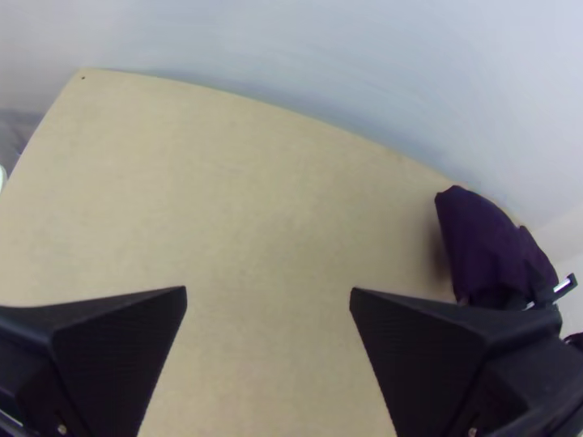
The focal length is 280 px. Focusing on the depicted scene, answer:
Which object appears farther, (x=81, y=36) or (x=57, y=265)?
(x=81, y=36)

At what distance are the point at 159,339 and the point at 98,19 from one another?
1.512ft

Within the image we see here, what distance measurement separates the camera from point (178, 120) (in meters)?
0.361

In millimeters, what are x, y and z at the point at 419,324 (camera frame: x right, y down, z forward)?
(35, 28, 67)

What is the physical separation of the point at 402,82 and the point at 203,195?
0.354 meters

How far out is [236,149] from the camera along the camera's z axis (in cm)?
37.4

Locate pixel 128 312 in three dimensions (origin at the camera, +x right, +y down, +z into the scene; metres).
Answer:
(-0.043, 0.025, 0.062)

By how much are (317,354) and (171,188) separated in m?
0.271

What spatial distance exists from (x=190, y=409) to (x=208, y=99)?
1.386 feet

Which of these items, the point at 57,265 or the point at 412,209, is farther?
the point at 412,209

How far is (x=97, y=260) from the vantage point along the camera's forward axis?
25.7 cm

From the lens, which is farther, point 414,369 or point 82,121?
point 82,121

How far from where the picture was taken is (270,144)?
15.66 inches

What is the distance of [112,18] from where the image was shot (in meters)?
0.269

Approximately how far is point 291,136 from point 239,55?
152 mm

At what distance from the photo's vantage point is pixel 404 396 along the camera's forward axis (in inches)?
2.67

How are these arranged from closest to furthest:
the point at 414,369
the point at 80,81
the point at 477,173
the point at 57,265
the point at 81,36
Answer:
the point at 414,369 → the point at 57,265 → the point at 81,36 → the point at 80,81 → the point at 477,173

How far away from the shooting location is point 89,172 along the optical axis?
11.32 inches

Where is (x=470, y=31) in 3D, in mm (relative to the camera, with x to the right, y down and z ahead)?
(269, -272, 275)

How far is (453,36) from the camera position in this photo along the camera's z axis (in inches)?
11.52

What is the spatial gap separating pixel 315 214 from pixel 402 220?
0.161 m

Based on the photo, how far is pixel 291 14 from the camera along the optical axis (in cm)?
30.2

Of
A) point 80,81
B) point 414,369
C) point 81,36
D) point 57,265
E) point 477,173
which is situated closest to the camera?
point 414,369
